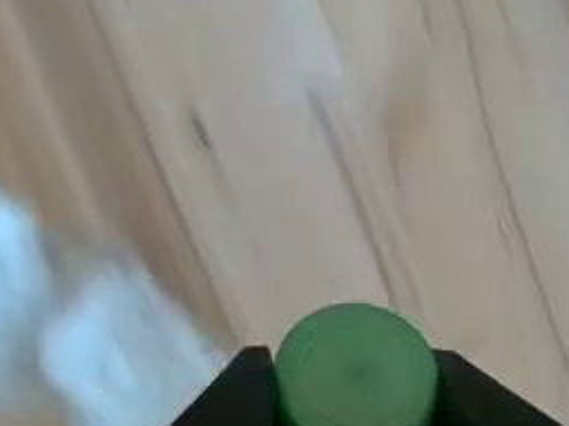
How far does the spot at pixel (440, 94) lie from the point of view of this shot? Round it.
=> 14 inches
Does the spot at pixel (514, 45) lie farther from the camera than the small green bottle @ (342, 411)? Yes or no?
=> Yes
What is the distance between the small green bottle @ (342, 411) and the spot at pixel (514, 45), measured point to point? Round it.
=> 12 inches
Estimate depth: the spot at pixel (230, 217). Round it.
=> 14 inches
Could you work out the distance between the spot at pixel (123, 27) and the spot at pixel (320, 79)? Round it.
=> 4 inches
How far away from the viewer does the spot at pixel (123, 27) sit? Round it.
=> 13 inches
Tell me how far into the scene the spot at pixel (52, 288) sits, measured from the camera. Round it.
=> 12 inches
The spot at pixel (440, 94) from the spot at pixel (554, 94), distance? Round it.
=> 2 inches
